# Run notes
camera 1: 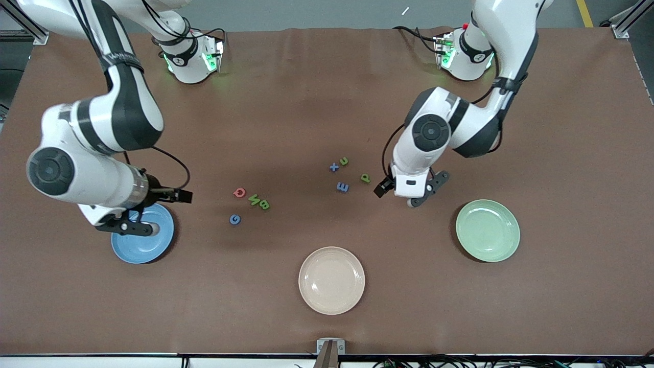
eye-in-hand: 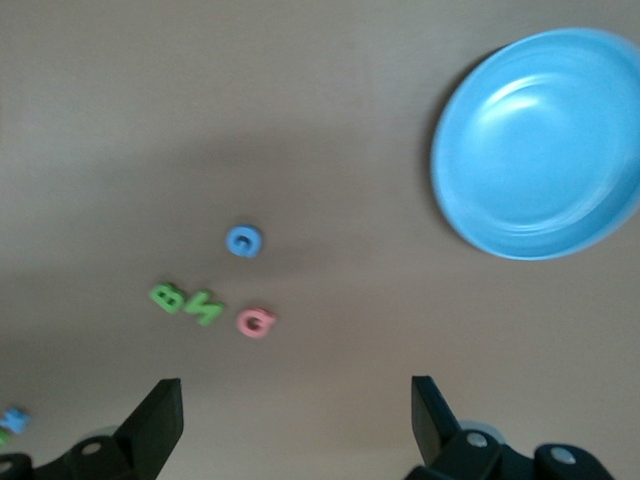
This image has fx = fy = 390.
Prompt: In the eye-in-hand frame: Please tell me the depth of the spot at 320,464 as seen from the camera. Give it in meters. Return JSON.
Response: {"result_m": 0.484}

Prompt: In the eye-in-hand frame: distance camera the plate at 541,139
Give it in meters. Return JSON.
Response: {"result_m": 0.353}

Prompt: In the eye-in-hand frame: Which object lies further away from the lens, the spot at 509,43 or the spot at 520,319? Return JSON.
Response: {"result": "spot at 520,319"}

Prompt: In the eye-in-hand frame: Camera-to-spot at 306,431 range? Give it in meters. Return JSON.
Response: {"result_m": 0.468}

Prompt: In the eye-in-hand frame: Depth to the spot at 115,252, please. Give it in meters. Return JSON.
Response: {"result_m": 0.400}

